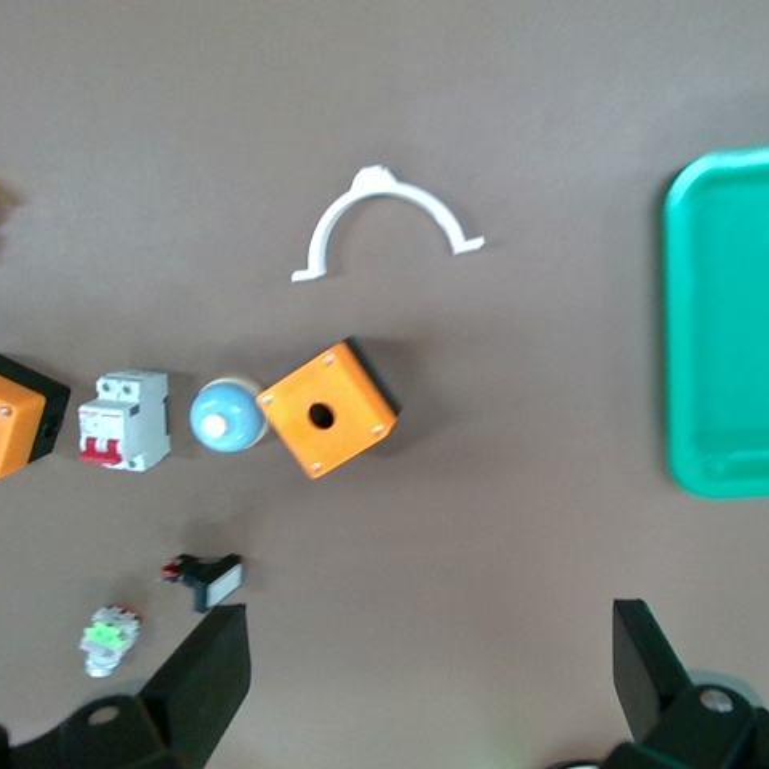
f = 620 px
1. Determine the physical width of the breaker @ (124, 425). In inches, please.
Close to 2.7 in.
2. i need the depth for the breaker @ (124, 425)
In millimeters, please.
I'd say 479 mm.
